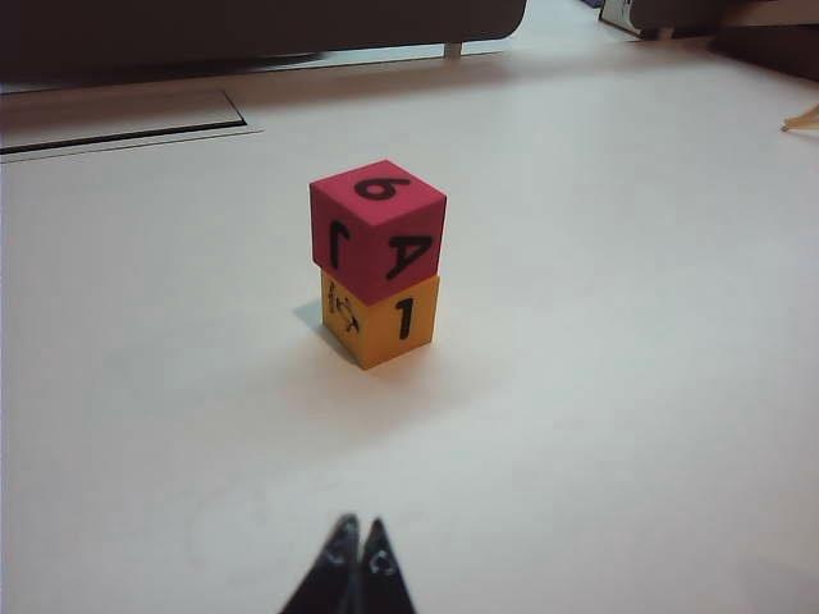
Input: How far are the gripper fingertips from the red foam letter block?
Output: roughly 0.201 meters
